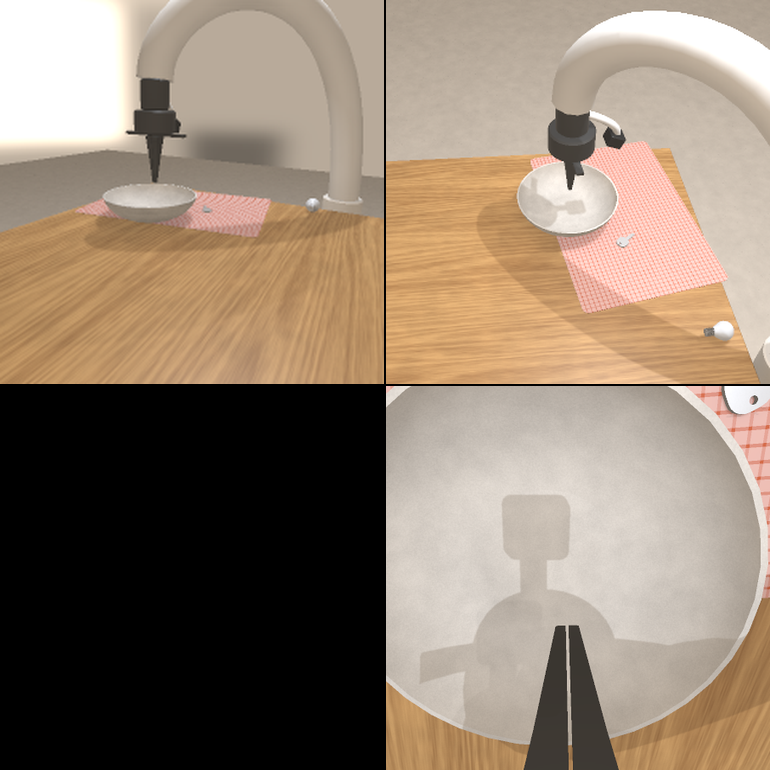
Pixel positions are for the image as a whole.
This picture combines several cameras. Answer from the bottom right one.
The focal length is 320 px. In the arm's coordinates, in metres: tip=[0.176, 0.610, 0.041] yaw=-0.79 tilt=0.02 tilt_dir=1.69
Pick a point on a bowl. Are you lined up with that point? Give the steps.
Bowl: pixel (543, 540)
Going straight down, the gripper lands at: (567, 559)
Gap right in the image ~ -0.013 m
Gap up in the image ~ 0.013 m
Image right, in the arm's axes = (cos(yaw), sin(yaw)) = (cos(-0.79), sin(-0.79)) = (0.704, -0.710)
Image up, in the arm's axes = (-sin(yaw), cos(yaw)) = (0.710, 0.704)
Move = gap right * image right + gap up * image up = -0.013 * (0.704, -0.710) + 0.013 * (0.710, 0.704) = (0.000, 0.018) m
Goal = tip + move = (0.176, 0.610) + (0.000, 0.018) = (0.176, 0.628) m
Distance to move = sqrt(0.000**2 + 0.018**2) = 0.018 m
Lined up (within 0.02 m)? 0.018 < 0.02, so yes
